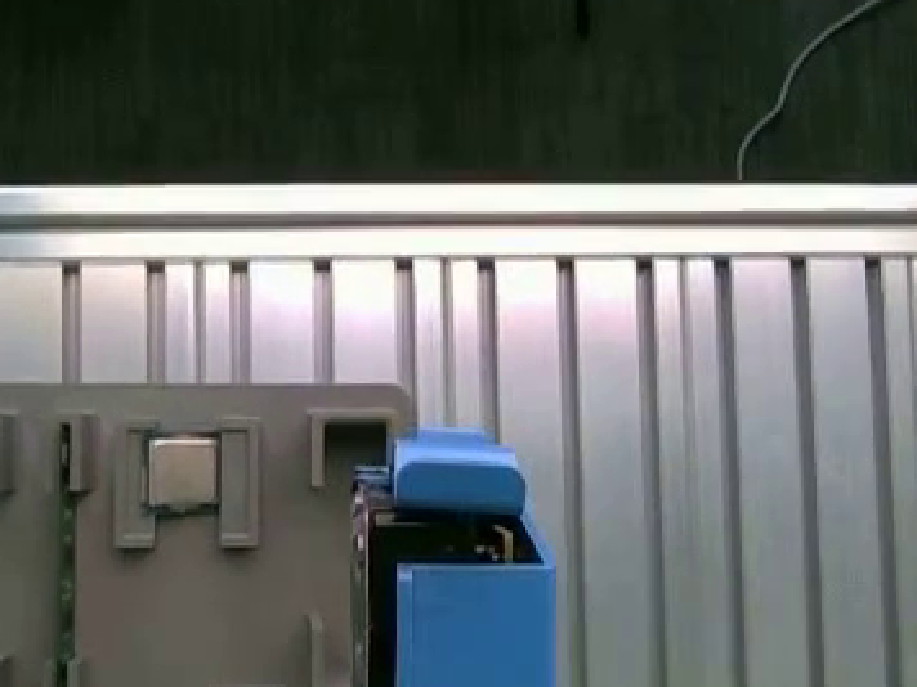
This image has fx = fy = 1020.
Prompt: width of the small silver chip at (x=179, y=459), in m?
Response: 0.031 m.

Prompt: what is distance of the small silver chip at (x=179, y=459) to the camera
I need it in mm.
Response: 463 mm.

